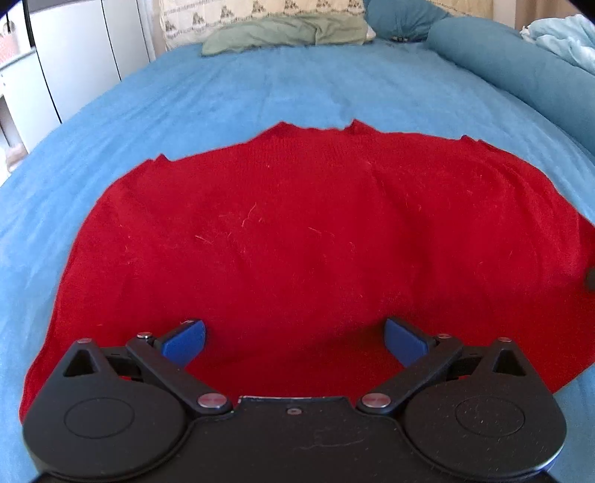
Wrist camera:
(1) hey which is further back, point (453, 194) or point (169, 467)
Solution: point (453, 194)
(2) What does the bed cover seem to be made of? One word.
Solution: Fabric
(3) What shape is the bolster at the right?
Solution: It is a long, rounded cylinder.
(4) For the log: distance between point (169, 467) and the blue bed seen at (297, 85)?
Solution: 47.2cm
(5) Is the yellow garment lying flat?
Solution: The garment spread out on the bed is red, not yellow.
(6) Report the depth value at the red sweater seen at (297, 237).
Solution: 15.0cm
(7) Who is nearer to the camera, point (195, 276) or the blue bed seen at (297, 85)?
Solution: point (195, 276)
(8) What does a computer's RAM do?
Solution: It temporarily holds the data and programs the computer is using.
